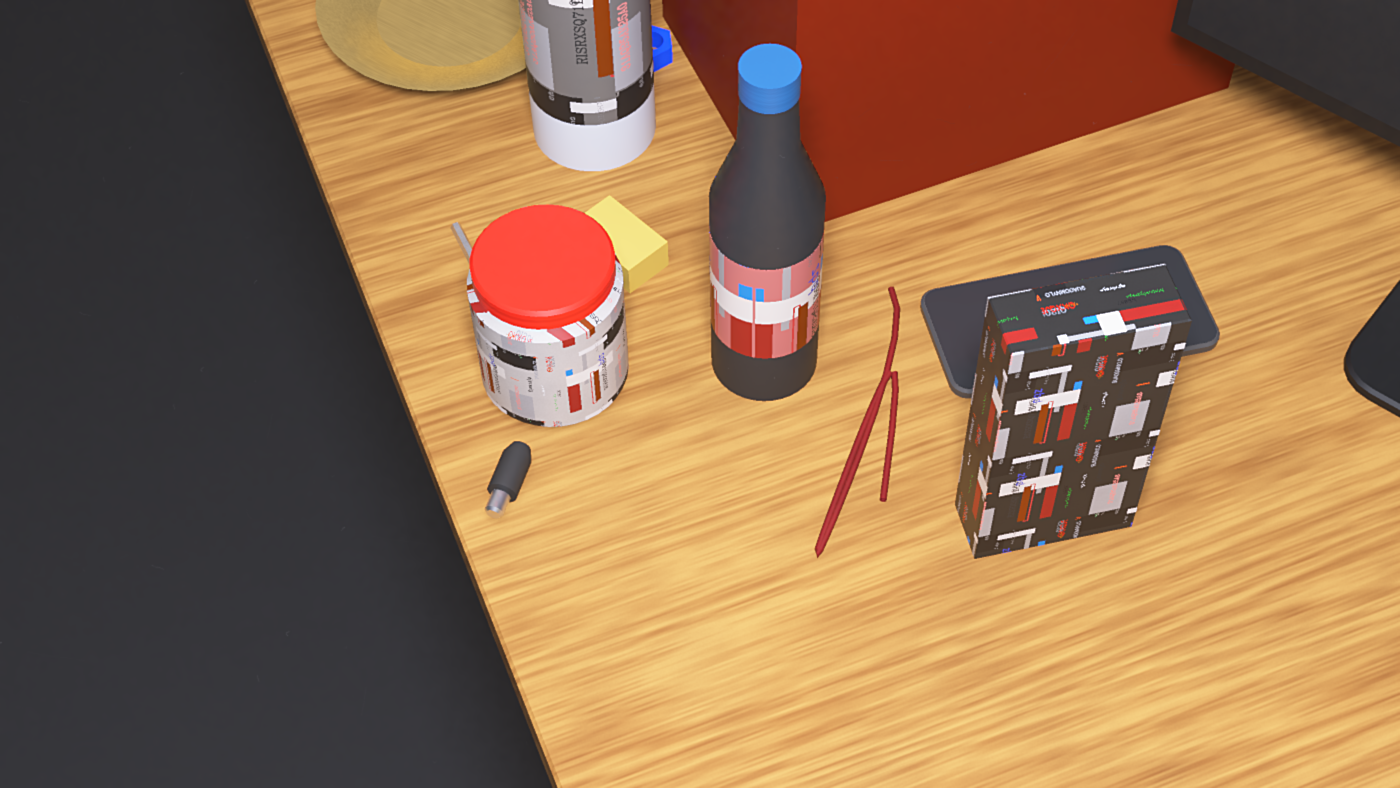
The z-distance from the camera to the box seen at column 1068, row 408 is 98.2 cm.
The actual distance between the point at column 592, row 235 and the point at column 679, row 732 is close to 26.4 cm.
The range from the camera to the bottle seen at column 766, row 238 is 103.0 cm.
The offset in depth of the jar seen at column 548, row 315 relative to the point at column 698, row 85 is -23.4 cm.
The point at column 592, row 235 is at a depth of 108.2 cm.
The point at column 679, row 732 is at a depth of 102.4 cm.
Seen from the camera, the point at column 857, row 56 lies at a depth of 111.6 cm.
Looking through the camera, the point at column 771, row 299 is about 106.9 cm away.
